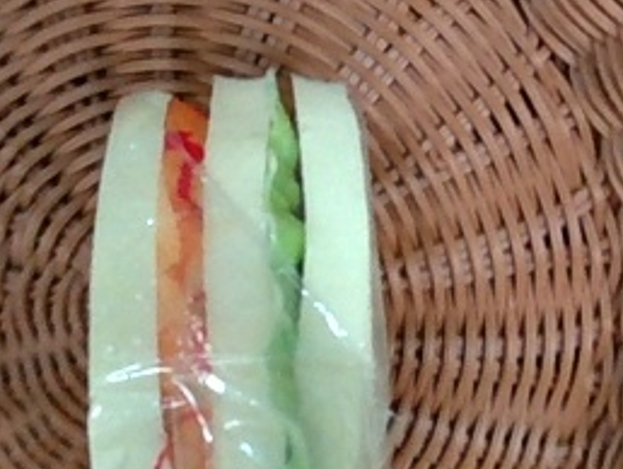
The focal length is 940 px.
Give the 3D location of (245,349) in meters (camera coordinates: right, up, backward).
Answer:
(-0.010, -0.017, -0.139)

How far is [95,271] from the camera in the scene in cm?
14.4

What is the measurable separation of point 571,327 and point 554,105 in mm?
53

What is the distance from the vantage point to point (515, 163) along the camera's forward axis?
8.43 inches

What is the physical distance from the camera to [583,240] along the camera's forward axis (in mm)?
219

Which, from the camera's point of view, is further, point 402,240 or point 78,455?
point 78,455

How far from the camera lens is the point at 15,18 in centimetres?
22.2

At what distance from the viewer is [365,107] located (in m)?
0.214

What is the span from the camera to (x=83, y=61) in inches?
8.78

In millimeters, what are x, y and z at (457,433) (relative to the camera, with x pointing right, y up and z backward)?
(36, -49, -227)

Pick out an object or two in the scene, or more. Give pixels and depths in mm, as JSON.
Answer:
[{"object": "sandwich", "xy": [237, 436], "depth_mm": 135}, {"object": "round reddish-brown wicker basket", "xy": [609, 73], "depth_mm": 196}]

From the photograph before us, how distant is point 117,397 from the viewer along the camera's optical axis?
5.39 inches

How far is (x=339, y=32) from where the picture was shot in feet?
0.698

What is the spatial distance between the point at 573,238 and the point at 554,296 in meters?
0.015

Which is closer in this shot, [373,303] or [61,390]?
[373,303]

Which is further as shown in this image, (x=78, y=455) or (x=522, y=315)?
(x=78, y=455)

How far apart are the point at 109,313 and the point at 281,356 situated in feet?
0.086

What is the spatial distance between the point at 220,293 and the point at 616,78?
0.333 feet
